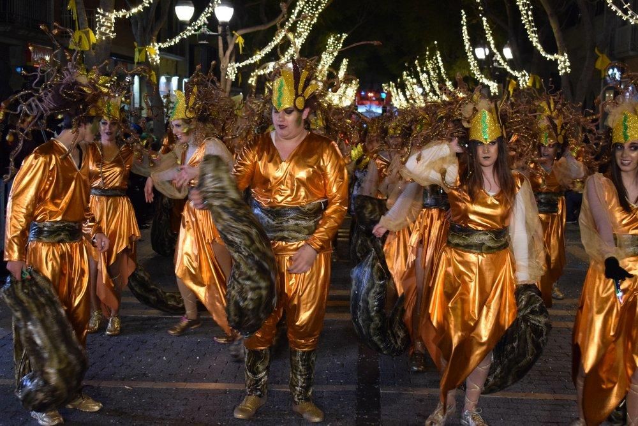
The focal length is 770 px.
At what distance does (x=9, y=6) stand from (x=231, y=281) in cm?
2294

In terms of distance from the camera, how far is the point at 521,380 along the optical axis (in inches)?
236

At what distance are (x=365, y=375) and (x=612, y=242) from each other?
87.9 inches

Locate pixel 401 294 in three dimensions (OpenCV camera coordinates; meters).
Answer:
(0.69, 0.68, 6.45)

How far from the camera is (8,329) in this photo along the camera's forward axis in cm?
712

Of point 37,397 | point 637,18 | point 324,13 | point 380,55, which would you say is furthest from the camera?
point 380,55

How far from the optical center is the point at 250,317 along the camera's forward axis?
4.62 metres

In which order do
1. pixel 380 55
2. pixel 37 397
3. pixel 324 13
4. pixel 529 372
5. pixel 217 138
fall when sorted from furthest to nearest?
1. pixel 380 55
2. pixel 324 13
3. pixel 217 138
4. pixel 529 372
5. pixel 37 397

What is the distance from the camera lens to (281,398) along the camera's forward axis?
5477mm

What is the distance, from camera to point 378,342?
5.65 meters

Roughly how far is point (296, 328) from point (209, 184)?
111 centimetres

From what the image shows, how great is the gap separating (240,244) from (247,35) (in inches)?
1190

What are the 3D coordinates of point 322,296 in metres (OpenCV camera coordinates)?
(0.02, 0.54, 5.04)

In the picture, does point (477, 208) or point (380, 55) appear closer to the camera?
point (477, 208)

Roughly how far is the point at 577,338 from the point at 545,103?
13.6ft

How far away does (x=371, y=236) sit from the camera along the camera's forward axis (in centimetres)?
760

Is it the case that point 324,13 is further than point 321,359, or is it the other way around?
point 324,13

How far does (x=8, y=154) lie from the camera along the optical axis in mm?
10281

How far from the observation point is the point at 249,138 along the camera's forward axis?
580cm

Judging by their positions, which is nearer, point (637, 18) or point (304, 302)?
point (304, 302)

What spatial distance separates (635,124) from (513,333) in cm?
151

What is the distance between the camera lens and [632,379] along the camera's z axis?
470cm

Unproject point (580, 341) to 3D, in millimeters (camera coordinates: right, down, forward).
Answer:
(1630, 802, 4828)
